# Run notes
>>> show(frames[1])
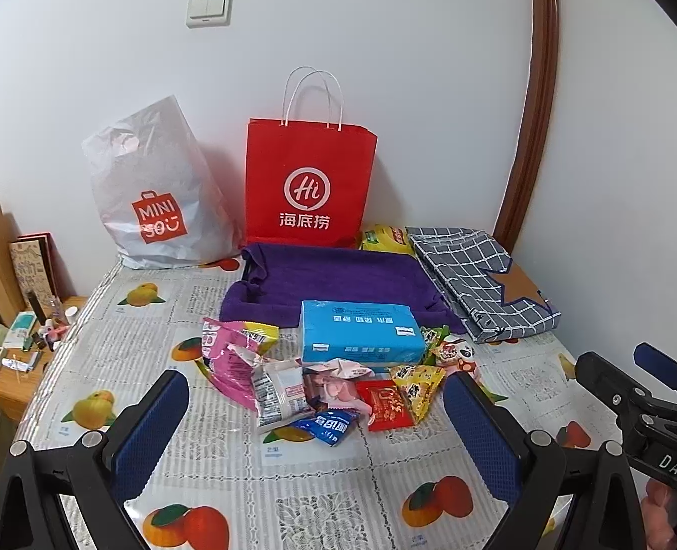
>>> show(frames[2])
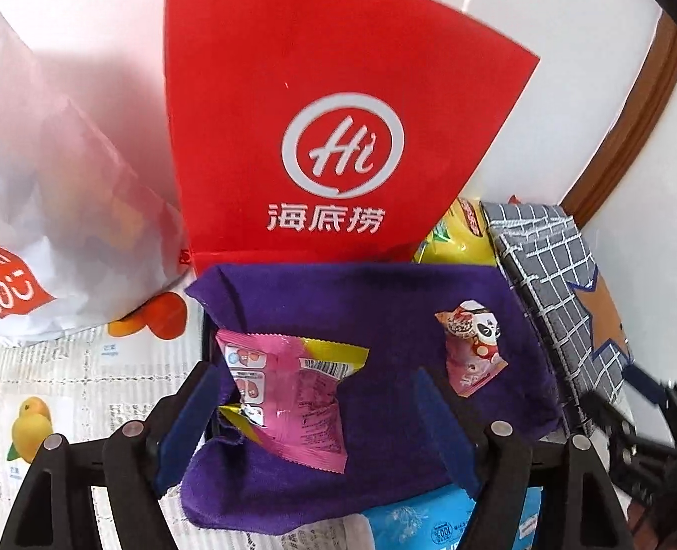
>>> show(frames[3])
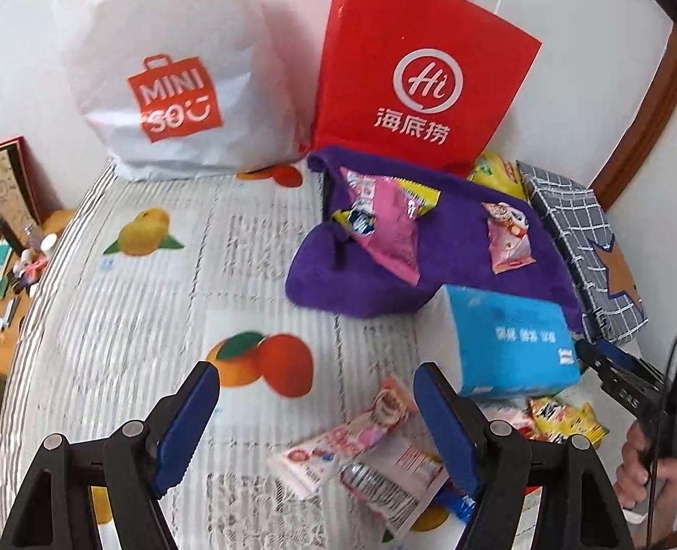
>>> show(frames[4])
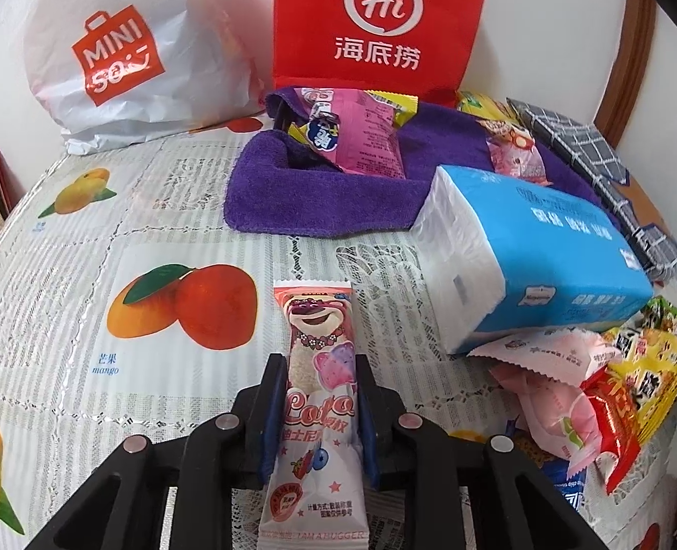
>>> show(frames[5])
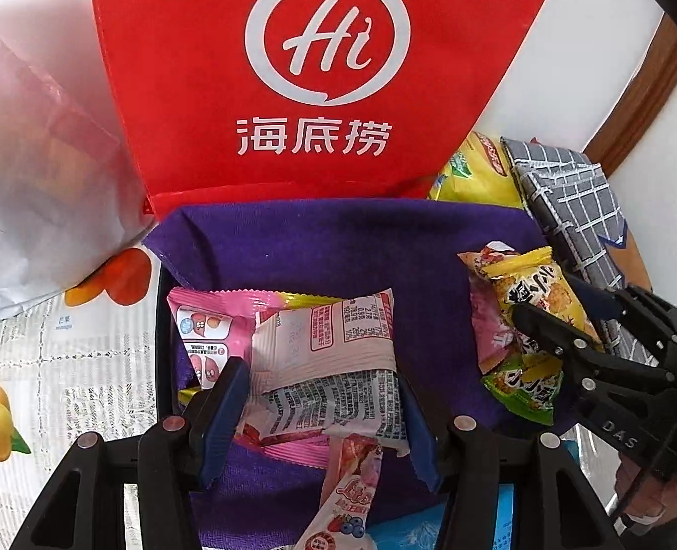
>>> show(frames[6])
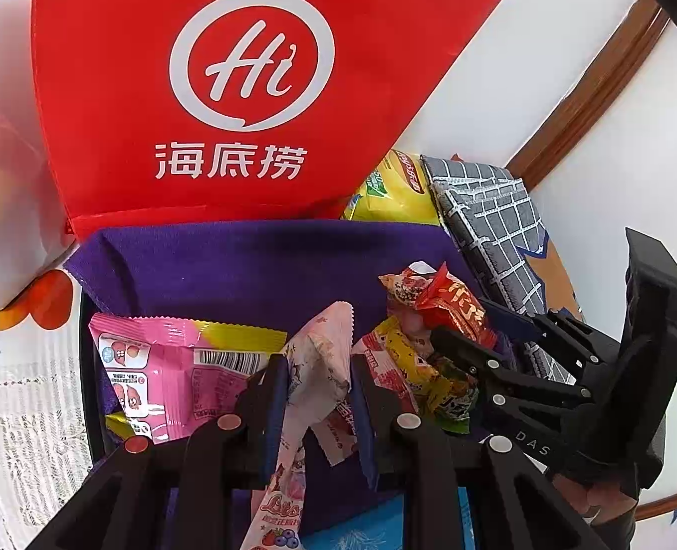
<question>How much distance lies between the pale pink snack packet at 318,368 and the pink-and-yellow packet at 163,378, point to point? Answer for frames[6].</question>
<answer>Around 7.0 cm.</answer>
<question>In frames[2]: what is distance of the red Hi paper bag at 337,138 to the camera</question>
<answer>Around 18.4 cm.</answer>
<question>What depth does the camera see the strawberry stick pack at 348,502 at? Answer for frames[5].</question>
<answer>11.1 cm from the camera.</answer>
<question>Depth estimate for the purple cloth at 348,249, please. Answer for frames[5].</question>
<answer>Close to 23.5 cm.</answer>
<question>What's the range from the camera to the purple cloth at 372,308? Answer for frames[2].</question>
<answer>Estimated at 30.3 cm.</answer>
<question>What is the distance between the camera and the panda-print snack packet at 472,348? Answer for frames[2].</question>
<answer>25.3 cm from the camera.</answer>
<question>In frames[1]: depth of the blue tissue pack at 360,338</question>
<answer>The depth is 36.2 cm.</answer>
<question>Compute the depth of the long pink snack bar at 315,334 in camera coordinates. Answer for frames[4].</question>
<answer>11.1 cm from the camera.</answer>
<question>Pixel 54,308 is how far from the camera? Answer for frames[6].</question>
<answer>Looks like 14.9 cm.</answer>
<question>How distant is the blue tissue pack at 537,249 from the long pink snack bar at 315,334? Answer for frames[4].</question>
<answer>Straight line: 10.0 cm.</answer>
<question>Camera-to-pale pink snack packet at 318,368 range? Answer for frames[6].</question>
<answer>11.4 cm, roughly.</answer>
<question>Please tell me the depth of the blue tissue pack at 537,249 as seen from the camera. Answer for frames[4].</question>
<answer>Close to 11.2 cm.</answer>
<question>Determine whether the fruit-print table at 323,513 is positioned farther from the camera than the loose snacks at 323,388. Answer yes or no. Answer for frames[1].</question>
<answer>No</answer>
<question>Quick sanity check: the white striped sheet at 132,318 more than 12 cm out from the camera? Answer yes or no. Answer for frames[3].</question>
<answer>Yes</answer>
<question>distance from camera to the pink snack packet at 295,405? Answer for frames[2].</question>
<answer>Estimated at 17.7 cm.</answer>
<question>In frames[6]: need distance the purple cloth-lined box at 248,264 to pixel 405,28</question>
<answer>~19.5 cm</answer>
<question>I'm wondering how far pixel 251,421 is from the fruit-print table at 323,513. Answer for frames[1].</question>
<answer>Straight line: 12.8 cm.</answer>
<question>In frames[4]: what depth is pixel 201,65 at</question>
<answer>I'd estimate 22.7 cm.</answer>
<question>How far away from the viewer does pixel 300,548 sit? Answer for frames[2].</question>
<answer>Close to 15.8 cm.</answer>
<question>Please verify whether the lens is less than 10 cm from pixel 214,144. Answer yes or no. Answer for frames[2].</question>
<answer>No</answer>
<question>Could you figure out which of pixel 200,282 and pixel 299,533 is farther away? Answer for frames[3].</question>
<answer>Probably pixel 200,282.</answer>
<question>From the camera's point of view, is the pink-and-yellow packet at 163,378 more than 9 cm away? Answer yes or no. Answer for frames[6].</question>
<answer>Yes</answer>
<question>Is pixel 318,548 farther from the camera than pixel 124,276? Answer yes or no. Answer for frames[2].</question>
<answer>No</answer>
